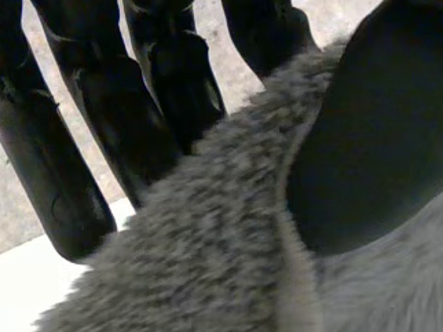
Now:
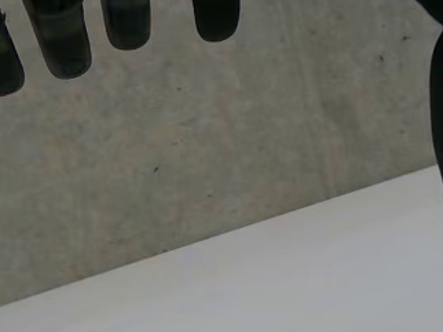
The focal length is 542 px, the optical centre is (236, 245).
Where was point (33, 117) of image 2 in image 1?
out of view
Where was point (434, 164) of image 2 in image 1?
hidden
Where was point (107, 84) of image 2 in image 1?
out of view
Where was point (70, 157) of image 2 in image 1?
out of view
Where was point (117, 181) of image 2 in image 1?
out of view
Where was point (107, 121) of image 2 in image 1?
out of view
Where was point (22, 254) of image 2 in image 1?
out of view
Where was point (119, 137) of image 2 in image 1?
out of view
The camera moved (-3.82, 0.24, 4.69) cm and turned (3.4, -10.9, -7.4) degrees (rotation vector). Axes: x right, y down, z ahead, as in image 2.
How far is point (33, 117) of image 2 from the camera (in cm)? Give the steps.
Match in image 1: out of view, so can't triangulate
Depth by eye ≈ 60.6 cm
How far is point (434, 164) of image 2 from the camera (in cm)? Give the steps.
Match in image 1: hidden, so can't triangulate
Depth by eye ≈ 72.2 cm
